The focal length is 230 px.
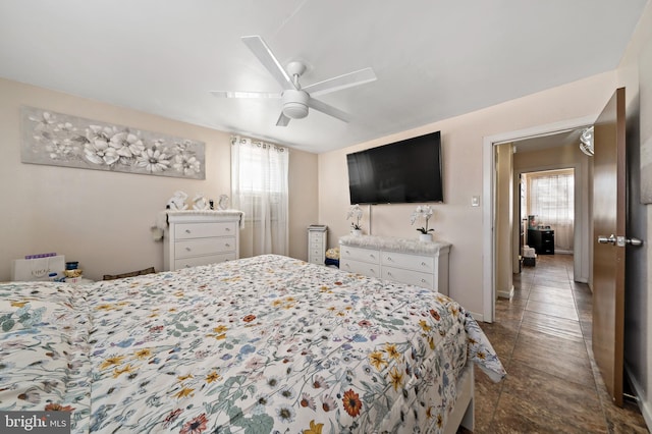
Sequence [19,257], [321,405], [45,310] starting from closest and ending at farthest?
[321,405] < [45,310] < [19,257]

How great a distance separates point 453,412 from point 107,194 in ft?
11.5

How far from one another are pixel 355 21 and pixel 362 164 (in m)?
2.34

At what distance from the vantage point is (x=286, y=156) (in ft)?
12.9

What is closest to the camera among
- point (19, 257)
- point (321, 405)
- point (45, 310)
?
point (321, 405)

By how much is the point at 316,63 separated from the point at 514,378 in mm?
2798

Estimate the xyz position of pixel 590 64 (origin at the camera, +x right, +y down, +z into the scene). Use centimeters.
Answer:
(210, -121, 184)

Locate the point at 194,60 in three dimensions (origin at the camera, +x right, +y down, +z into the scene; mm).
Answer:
(-1022, -1212, 1789)

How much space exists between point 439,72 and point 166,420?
254cm

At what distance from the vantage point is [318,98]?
238 centimetres

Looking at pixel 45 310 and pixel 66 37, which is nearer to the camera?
pixel 45 310

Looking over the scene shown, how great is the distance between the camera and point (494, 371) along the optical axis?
121 centimetres

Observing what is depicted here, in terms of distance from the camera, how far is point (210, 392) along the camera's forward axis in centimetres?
61

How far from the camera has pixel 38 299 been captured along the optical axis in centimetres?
101

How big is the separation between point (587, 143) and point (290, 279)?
353 centimetres

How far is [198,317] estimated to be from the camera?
1.06 m

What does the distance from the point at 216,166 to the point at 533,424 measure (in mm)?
3879

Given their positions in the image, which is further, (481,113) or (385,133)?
(385,133)

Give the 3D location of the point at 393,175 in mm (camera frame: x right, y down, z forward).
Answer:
(974, -593, 3318)

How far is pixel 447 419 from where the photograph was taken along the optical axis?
3.31 feet

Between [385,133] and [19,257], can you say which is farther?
[385,133]

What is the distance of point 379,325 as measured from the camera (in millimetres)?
972

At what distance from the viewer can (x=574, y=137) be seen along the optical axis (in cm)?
369
